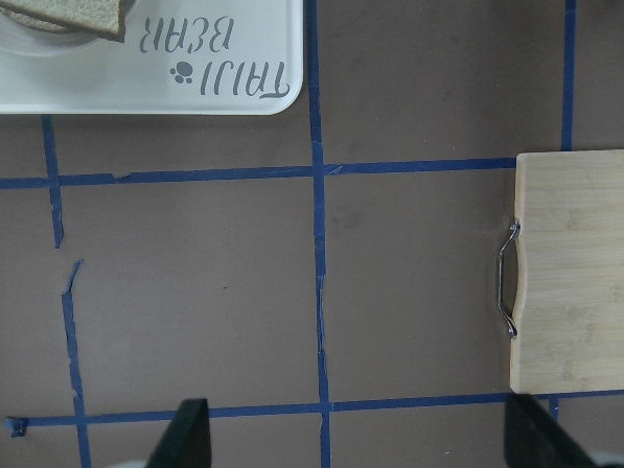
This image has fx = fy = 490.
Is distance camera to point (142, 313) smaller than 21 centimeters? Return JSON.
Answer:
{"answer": false}
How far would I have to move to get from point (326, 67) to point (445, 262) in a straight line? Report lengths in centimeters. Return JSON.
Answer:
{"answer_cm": 21.7}
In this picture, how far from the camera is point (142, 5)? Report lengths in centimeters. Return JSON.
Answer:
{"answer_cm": 42.9}
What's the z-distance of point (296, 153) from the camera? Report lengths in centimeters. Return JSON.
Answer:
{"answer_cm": 45.3}
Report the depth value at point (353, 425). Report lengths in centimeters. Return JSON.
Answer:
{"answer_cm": 49.5}
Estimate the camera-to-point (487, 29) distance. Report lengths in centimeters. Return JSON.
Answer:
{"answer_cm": 44.0}
